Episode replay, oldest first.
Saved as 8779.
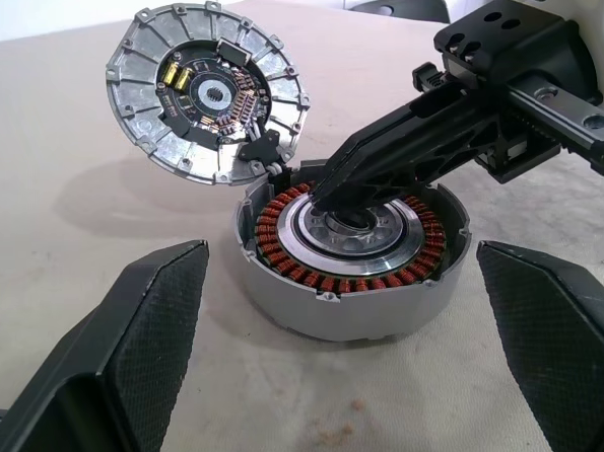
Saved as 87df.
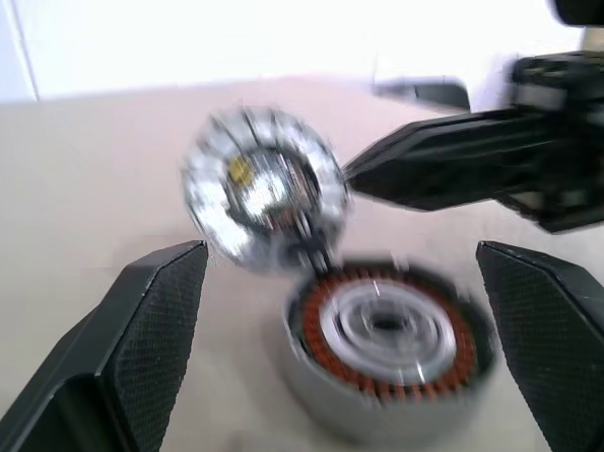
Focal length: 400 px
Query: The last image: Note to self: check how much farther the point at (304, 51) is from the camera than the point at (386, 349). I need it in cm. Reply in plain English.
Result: The additional distance from the camera to the point at (304, 51), beyond the point at (386, 349), is 68.8 cm.
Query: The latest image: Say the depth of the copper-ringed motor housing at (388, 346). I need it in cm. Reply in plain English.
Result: Measured from the camera, the copper-ringed motor housing at (388, 346) is 16.9 cm away.
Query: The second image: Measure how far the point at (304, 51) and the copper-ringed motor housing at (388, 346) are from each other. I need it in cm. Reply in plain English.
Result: Measured in 3D, the distance from the point at (304, 51) to the copper-ringed motor housing at (388, 346) is 81.2 cm.
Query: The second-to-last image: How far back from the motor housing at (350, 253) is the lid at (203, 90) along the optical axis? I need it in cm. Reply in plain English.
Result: Along the optical axis, the lid at (203, 90) is offset behind the motor housing at (350, 253) by 3.6 cm.
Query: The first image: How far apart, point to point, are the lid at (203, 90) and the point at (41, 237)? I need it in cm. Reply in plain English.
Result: The estimated distance from the point at (41, 237) to the lid at (203, 90) is 11.3 cm.
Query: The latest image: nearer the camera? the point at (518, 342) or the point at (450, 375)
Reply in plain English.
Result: Between the point at (518, 342) and the point at (450, 375), the one more in the foreground is the point at (518, 342).
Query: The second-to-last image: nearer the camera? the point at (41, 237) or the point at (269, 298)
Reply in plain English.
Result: Looking at the point at (41, 237) and the point at (269, 298), what sits nearer the lens is the point at (269, 298).
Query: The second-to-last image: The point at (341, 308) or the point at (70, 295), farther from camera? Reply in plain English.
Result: When the point at (341, 308) and the point at (70, 295) are compared by camera distance, the farther is the point at (70, 295).
